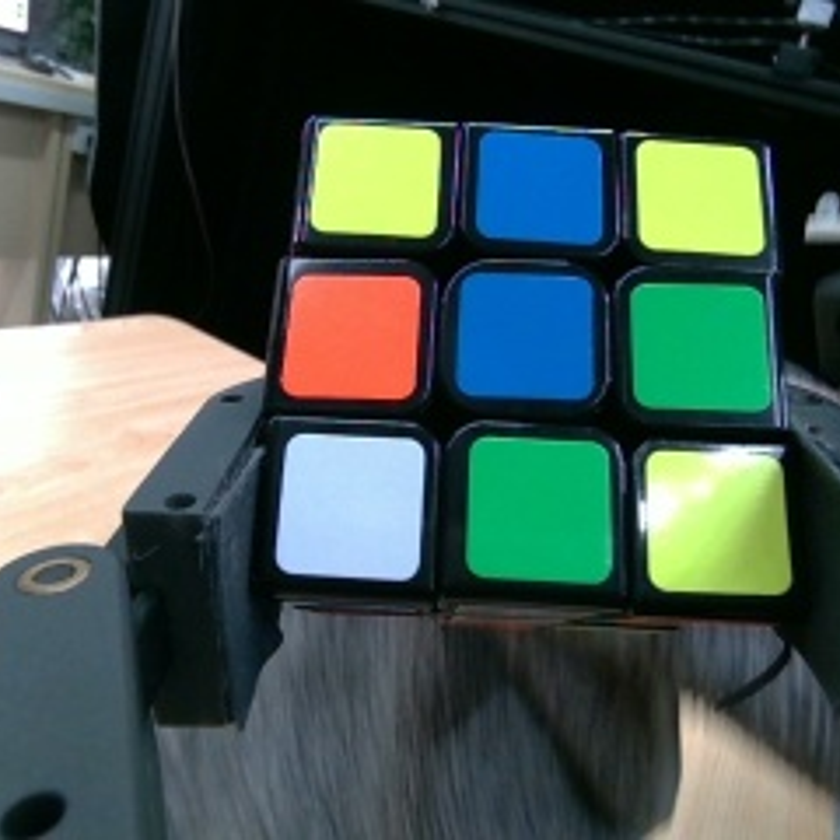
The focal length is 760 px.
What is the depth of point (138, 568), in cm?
7.4
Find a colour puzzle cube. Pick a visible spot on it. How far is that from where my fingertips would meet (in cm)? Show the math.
Where the fingertips would meet: at (498, 470), depth ≈ 11.4 cm
Colour puzzle cube: at (530, 435), depth ≈ 8.8 cm
Ahead = object depth - fingertip depth = 8.8 - 11.4 = -2.6 cm
Right of the fingertips ≈ 0.2 cm
Down from the fingertips ≈ -0.6 cm
Total distance = √(ahead² + right² + down²) = √((-2.6)² + 0.2² + (-0.6)²) = 2.7 cm
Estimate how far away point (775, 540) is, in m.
0.085
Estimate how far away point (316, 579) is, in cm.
8.4
